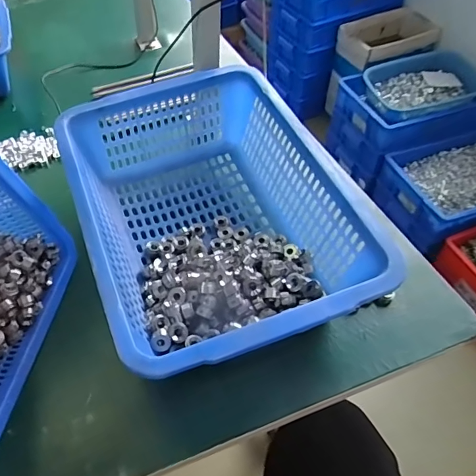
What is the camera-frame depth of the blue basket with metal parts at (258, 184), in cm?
49.7
